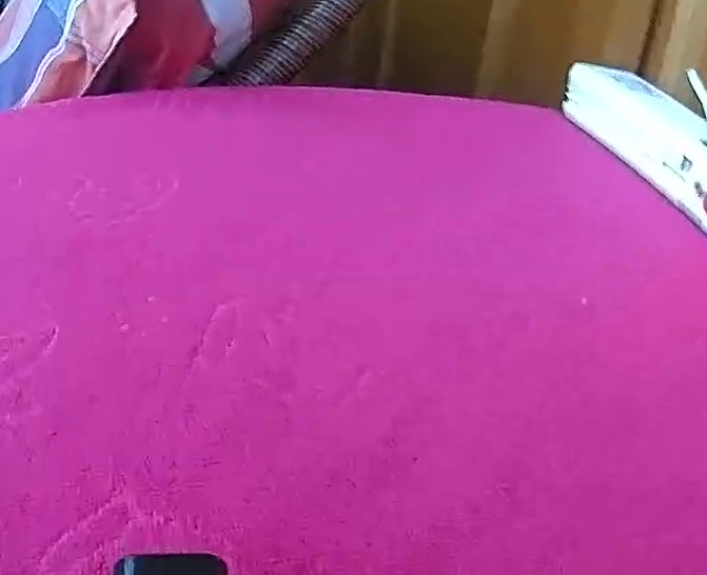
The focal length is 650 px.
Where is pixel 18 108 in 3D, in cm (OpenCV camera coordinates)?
(-17.1, -10.6, 31.4)

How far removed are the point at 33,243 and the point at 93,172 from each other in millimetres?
57

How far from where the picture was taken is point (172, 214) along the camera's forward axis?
242mm

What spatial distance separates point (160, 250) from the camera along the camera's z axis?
0.223 m

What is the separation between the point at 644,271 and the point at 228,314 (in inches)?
7.34

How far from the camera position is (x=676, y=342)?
236 mm

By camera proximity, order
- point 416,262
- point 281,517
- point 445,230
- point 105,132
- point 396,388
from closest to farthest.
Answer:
point 281,517, point 396,388, point 416,262, point 445,230, point 105,132

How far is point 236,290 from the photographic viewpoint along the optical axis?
0.210 meters

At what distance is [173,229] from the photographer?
234 millimetres

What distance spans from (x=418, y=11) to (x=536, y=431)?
1.865 ft

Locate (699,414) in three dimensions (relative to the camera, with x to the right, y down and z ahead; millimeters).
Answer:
(125, 35, 206)

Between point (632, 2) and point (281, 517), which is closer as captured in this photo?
point (281, 517)

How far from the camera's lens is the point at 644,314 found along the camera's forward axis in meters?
0.246

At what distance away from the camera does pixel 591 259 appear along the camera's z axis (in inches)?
10.61

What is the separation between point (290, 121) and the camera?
325mm

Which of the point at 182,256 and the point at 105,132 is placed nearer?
the point at 182,256

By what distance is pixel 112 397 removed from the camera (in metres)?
0.165

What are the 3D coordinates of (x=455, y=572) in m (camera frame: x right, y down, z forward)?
(0.027, 0.064, 0.142)

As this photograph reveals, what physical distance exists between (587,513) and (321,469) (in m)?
0.075

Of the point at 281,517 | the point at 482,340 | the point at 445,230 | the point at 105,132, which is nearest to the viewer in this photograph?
the point at 281,517

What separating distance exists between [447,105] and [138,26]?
0.589ft

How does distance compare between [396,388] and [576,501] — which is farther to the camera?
[396,388]

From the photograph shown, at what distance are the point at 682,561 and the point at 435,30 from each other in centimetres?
57.3
